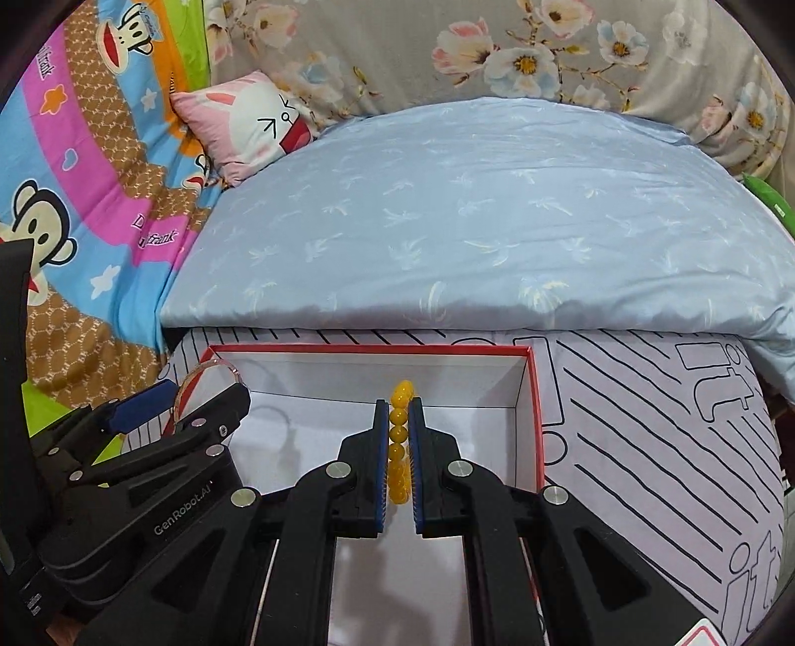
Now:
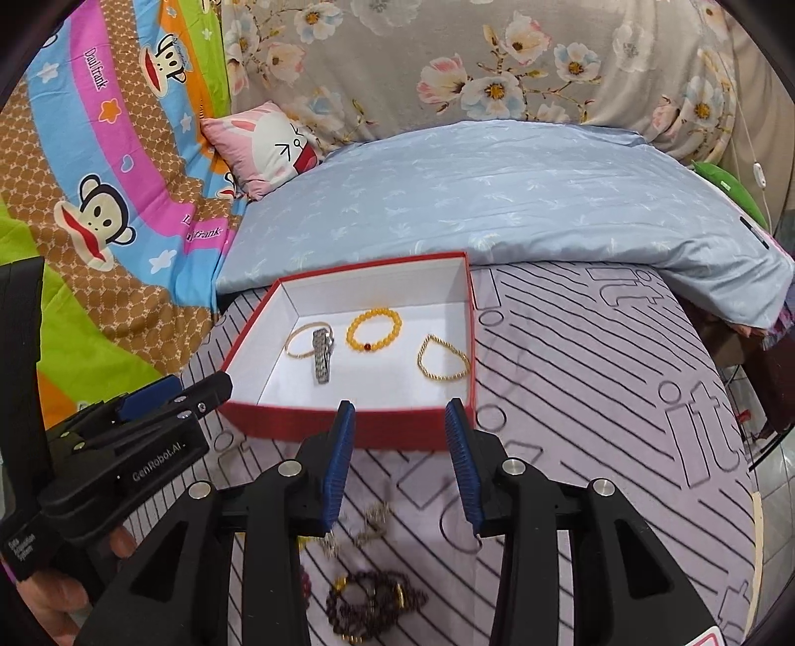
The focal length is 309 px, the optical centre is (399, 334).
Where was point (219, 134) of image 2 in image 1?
[192, 110]
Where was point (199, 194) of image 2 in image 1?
[159, 185]
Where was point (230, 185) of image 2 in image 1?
[200, 171]
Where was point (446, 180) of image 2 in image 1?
[472, 171]
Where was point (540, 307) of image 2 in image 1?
[620, 428]
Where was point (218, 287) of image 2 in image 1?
[163, 320]
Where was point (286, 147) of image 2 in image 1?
[271, 122]
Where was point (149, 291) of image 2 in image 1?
[87, 326]
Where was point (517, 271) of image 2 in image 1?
[587, 346]
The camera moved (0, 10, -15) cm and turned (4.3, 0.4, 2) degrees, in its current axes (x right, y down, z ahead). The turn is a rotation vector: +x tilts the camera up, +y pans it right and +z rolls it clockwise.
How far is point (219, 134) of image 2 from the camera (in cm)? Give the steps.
Same point in image 1: (192, 110)
Lens distortion: too large to triangulate
Estimated depth ≈ 68.0 cm
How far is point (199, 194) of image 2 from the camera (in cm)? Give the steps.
Same point in image 1: (159, 185)
Lens distortion: too large to triangulate
Estimated depth ≈ 60.1 cm
